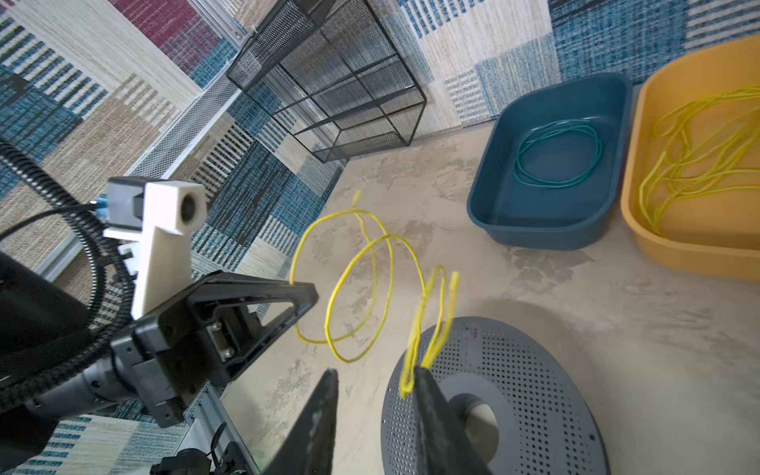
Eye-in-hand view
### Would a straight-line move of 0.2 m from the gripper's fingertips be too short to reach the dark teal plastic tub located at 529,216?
yes

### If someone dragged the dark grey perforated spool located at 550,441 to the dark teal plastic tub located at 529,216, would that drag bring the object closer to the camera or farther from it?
farther

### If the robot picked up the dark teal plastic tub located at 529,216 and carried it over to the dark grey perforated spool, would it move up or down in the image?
down

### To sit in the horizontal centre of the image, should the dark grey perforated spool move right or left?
left

